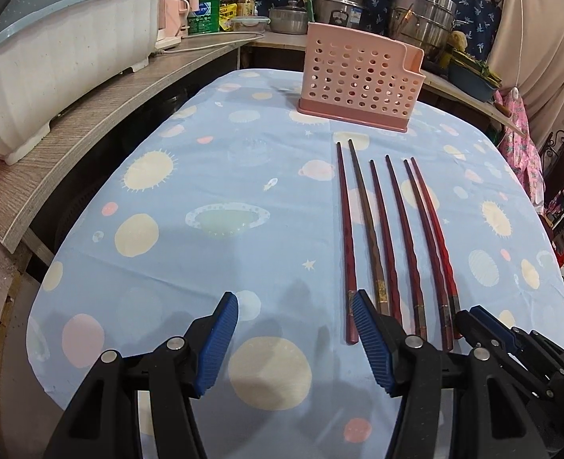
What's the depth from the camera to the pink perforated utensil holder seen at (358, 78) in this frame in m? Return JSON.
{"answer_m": 0.285}
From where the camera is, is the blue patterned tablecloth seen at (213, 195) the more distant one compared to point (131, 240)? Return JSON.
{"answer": true}
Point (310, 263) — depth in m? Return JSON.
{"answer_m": 0.190}
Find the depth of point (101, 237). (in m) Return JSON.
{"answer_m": 0.189}
